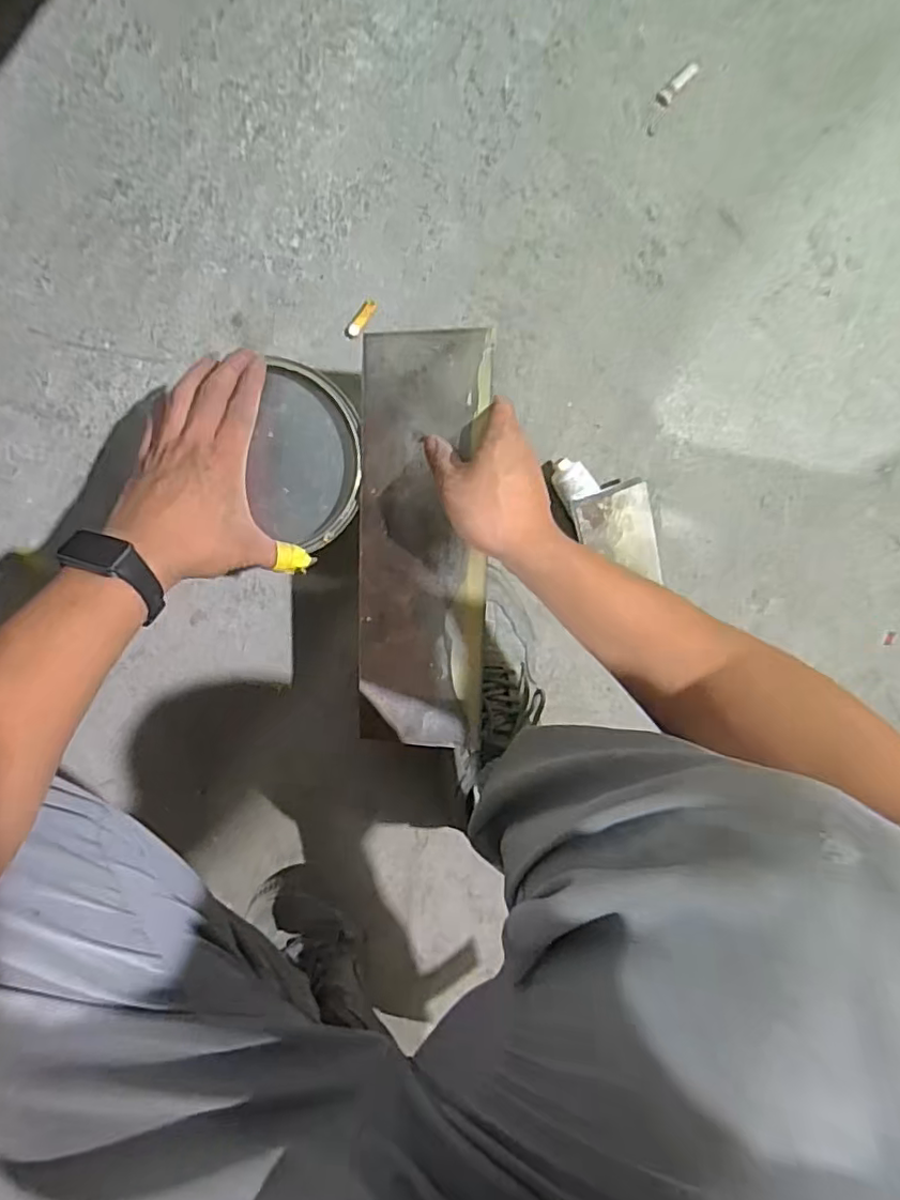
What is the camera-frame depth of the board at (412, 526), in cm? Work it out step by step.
Edge pixels: (428, 329), (415, 745)
Physical span parallel to the image plane ≈ 32.0 cm
Apparent span = √((428 - 415)² + (745 - 329)²) = 416 px
Focal length ≈ 610 px
Distance = focal length × physical span / apparent span = 610 × 32.0 / 416 = 46.9 cm
